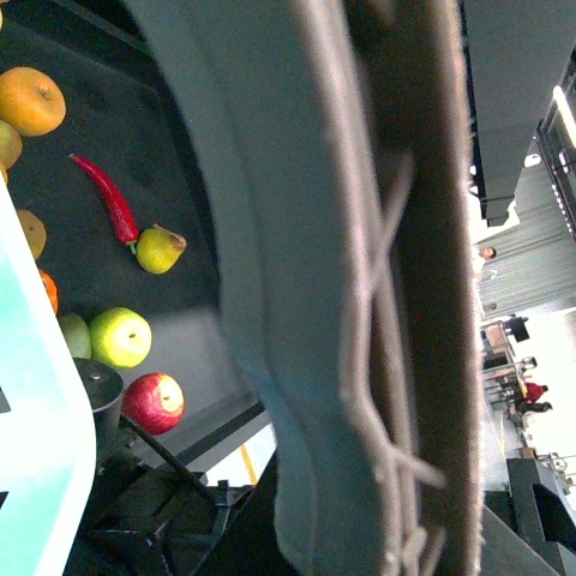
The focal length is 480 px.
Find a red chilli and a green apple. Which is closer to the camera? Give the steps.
Red chilli: pixel (107, 197), depth: about 70.8 cm
Green apple: pixel (123, 337), depth: about 59.2 cm
Depths: 59.2 < 70.8
Answer: green apple
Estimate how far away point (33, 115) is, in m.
0.57
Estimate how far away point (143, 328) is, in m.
0.62
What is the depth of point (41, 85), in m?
0.59
